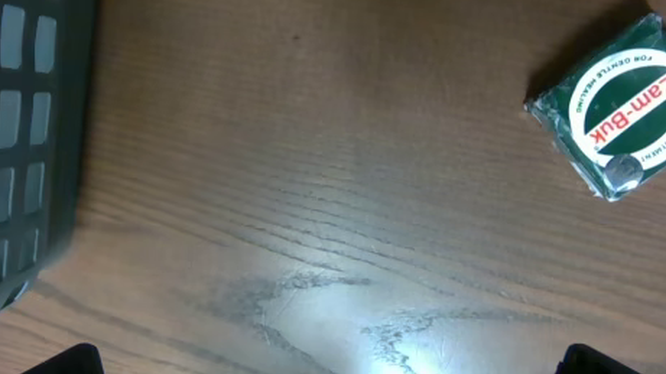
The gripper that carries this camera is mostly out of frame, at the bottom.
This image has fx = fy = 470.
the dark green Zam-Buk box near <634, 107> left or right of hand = right
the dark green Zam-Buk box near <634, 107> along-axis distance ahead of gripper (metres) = 0.145
